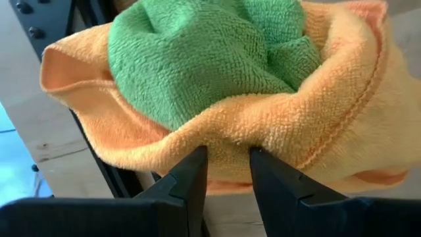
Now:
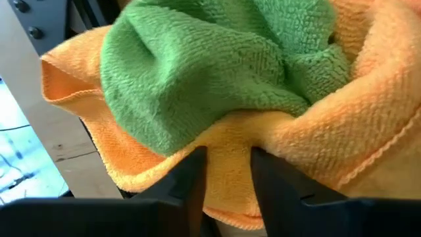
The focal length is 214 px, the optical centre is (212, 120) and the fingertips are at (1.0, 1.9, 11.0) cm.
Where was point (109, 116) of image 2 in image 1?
[107, 107]
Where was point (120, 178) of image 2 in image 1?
[113, 155]
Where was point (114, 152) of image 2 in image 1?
[107, 136]
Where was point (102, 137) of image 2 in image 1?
[95, 128]
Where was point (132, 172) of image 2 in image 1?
[127, 149]
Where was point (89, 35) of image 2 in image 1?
[94, 28]
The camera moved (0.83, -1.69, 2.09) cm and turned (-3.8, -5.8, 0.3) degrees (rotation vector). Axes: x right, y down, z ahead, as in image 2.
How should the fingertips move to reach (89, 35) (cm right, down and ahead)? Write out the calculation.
Match in image 1: (94, 28)
Lens distortion: small
Corrected for the turn = (94, 28) rotated by (3.8, 5.8, -0.3) degrees = (117, 16)
Disparity in x = 117 − 89 = 28 px
Pixels from centre = 117 − 212 = -95 px
Depth = (focal length × move right − pixels from centre × move ahead) ÷ disparity = (214 × 0.83 − (-95) × 2.09) ÷ 28 = (177.62 − (-198.55)) ÷ 28 = 376.17 ÷ 28 = 13.4 cm
Right of the camera = (x − centre x) × depth ÷ focal length = (89 − 212) × 13.4 ÷ 214 = -7.7 cm
Down from the camera = (y − centre y) × depth ÷ focal length = (35 − 120) × 13.4 ÷ 214 = -5.3 cm
From the fingertips = (right, down, depth) − fingertips = (-7.7, -5.3, 13.4) − (1.0, 1.9, 11.0) = (-8.7, -7.2, 2.4) cm
If I closed now, would that point be between the fingertips? no
